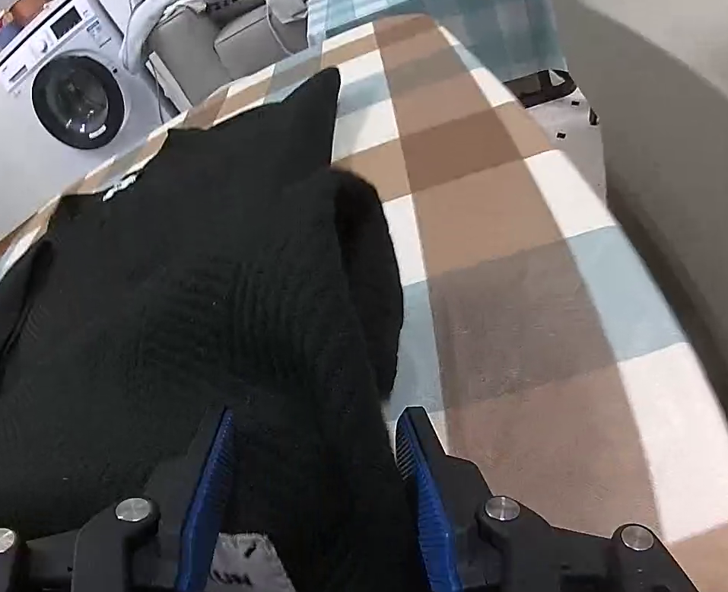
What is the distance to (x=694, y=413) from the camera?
0.136m

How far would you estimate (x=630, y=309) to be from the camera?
6.86 inches

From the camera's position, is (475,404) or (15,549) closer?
(15,549)

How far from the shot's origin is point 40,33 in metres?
1.568

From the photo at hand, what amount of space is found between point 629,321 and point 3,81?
106.55 inches

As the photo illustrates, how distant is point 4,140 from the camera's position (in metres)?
1.996

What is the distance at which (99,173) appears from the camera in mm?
634

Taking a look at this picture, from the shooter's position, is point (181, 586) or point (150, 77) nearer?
point (181, 586)

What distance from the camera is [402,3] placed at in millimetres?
966

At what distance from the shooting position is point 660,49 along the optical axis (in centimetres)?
19.0

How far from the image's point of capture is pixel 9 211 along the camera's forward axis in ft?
7.768

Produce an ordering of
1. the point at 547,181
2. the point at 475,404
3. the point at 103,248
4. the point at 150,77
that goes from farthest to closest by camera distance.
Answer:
the point at 150,77 > the point at 103,248 > the point at 547,181 > the point at 475,404

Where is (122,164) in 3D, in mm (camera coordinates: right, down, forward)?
(-348, -195, 598)

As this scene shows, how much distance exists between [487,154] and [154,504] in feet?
0.872

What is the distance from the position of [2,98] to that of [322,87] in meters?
2.545

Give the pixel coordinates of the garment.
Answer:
[203,315]

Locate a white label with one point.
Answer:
[252,574]

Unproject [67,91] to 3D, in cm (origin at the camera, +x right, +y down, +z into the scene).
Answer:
(-146.3, -105.5, 184.6)

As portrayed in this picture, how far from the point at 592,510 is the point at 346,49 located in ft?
1.796
